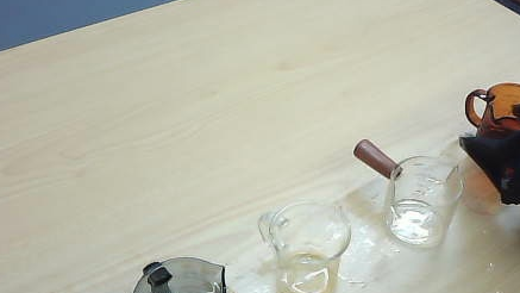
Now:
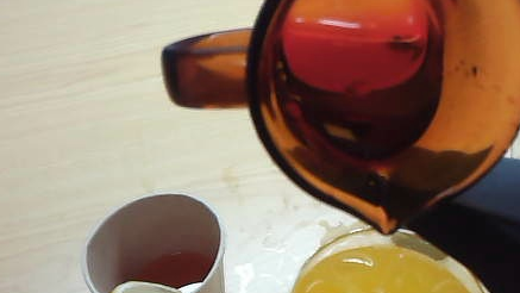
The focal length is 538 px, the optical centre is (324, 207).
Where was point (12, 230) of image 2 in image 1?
out of view
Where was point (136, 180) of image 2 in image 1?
out of view
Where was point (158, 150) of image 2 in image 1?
out of view
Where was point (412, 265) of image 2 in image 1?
out of view
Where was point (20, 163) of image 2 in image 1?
out of view
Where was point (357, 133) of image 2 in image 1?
out of view
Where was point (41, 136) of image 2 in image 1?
out of view
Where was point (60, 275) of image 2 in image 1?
out of view
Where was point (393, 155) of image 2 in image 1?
out of view
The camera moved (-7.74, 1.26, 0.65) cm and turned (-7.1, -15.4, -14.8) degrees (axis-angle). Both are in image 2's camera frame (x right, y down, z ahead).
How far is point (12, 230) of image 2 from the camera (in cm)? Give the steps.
Same point in image 1: out of view, so can't triangulate
Estimated depth ≈ 40.7 cm
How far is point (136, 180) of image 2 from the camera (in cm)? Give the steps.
Same point in image 1: out of view, so can't triangulate
Estimated depth ≈ 43.4 cm
